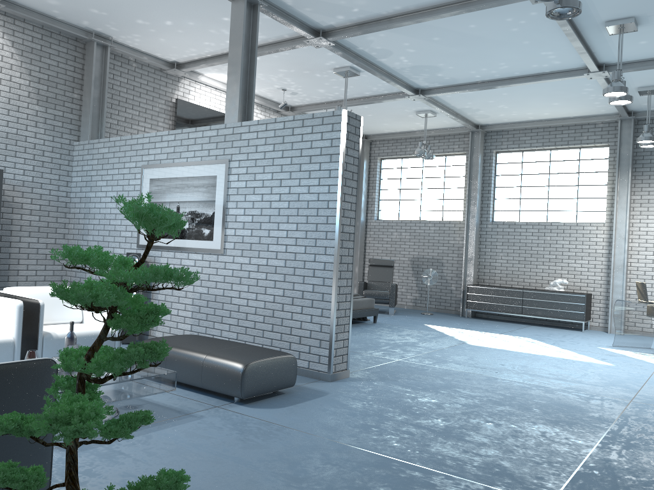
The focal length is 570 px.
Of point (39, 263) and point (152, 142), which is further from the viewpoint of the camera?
point (39, 263)

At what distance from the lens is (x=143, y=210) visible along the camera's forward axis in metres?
1.83

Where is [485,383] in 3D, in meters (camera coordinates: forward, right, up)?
(5.46, 1.52, -1.34)

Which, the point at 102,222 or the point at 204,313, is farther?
the point at 102,222

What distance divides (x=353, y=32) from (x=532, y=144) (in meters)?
5.88

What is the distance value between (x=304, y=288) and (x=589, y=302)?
7.19 metres

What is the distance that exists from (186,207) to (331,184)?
1974 mm

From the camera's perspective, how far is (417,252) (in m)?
12.8

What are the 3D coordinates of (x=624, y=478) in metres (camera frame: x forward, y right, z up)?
(3.20, 1.68, -1.32)

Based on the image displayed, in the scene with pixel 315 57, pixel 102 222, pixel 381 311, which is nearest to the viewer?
pixel 102 222

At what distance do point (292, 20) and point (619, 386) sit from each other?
17.9 ft

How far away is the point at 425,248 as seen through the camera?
41.5ft

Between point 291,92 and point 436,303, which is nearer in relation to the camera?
point 291,92

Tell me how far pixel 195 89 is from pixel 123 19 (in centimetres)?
235

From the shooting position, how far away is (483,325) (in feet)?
33.9

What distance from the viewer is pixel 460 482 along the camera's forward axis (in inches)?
118

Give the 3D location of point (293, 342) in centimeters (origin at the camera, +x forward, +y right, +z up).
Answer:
(543, -32, -94)

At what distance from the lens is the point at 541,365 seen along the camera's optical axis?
6.63 meters

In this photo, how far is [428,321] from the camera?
10.5 m

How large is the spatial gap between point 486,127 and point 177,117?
6297mm

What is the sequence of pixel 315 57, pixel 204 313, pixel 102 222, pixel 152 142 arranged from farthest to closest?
pixel 315 57 > pixel 102 222 > pixel 152 142 > pixel 204 313

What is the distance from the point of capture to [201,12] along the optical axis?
687cm

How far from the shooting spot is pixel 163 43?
8017mm
